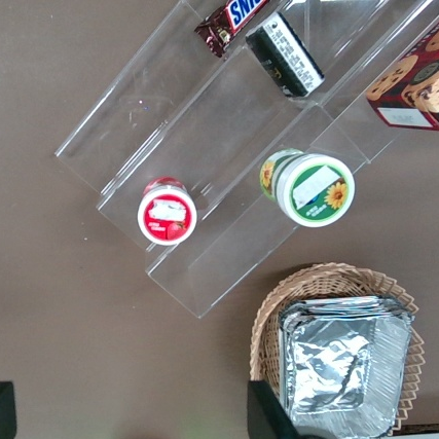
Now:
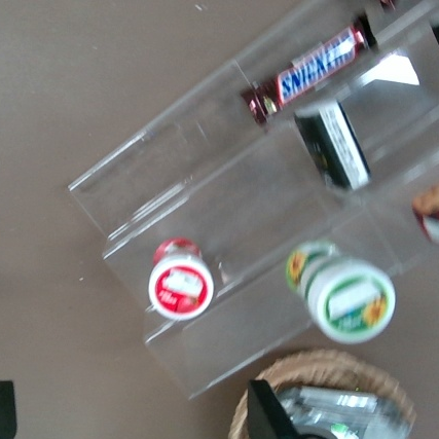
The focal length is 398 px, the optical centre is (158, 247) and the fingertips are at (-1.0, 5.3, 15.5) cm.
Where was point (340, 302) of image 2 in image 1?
[303, 192]
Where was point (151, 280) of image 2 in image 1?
[139, 213]
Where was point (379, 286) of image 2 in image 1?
[337, 171]
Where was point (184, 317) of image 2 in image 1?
[175, 241]
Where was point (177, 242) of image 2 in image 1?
[160, 180]
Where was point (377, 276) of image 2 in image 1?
[335, 163]
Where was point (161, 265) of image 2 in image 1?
[145, 199]
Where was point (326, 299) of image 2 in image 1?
[290, 192]
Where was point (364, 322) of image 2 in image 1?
[329, 205]
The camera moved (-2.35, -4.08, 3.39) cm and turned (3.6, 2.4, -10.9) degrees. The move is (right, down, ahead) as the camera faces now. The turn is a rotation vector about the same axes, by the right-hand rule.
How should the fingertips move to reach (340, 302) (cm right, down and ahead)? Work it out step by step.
In image 1: (303, 192)
Lens distortion: small
Without the rotation = (303, 192) rotated by (-3.6, -2.4, 10.9) degrees = (289, 244)
Shift in y = 244 - 302 = -58 px
Pixels from centre = 244 - 247 = -3 px
Depth = (focal length * move down - pixels from centre * move ahead) / shift = (398 * (-4.08) - (-3) * 3.39) / (-58) = (-1623.84 - (-10.17)) / (-58) = -1613.67 / (-58) = 27.8 cm
Right of the camera: about 12.9 cm
Down from the camera: about 3.9 cm
From the fingertips = (right, down, depth) - fingertips = (12.9, 3.9, 27.8) - (-1.0, 5.3, 15.5) = (13.9, -1.4, 12.3) cm
Between the fingers? no
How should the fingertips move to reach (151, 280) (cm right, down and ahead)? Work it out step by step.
In image 1: (139, 213)
Lens distortion: small
Without the rotation = (139, 213) rotated by (-3.6, -2.4, 10.9) degrees = (127, 233)
Shift in y = 233 - 280 = -47 px
Pixels from centre = 233 - 247 = -14 px
Depth = (focal length * move down - pixels from centre * move ahead) / shift = (398 * (-4.08) - (-14) * 3.39) / (-47) = (-1623.84 - (-47.46)) / (-47) = -1576.38 / (-47) = 33.5 cm
Right of the camera = (x - centre x) * depth / focal length = (151 - 158) * 33.5 / 398 = -0.6 cm
Down from the camera = (y - centre y) * depth / focal length = (280 - 247) * 33.5 / 398 = 2.8 cm
From the fingertips = (right, down, depth) - fingertips = (-0.6, 2.8, 33.5) - (-1.0, 5.3, 15.5) = (0.4, -2.5, 18.0) cm
Between the fingers? no
